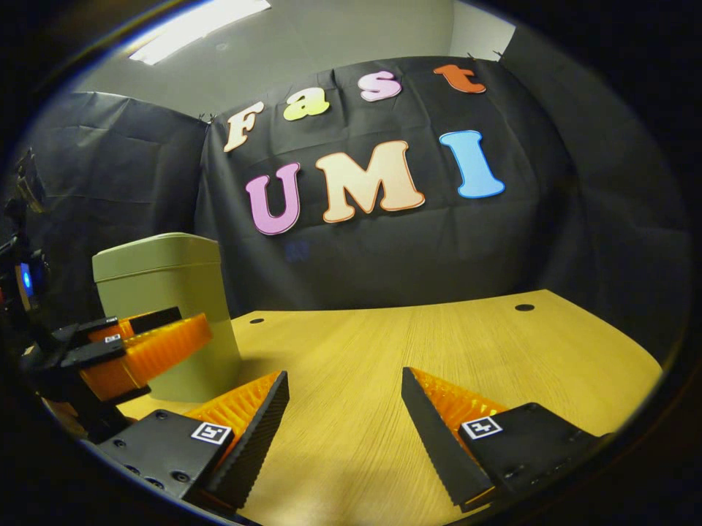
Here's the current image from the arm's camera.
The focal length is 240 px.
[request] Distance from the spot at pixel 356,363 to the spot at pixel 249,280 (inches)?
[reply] Approximately 28.3 in
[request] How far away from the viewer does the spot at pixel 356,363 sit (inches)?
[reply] Approximately 15.1 in
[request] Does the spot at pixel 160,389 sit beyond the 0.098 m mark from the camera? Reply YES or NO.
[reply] YES
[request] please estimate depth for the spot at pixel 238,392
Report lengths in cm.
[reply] Approximately 10.1 cm
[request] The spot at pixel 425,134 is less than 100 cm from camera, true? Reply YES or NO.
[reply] YES
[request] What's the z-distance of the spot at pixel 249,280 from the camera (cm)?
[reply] Approximately 94.2 cm
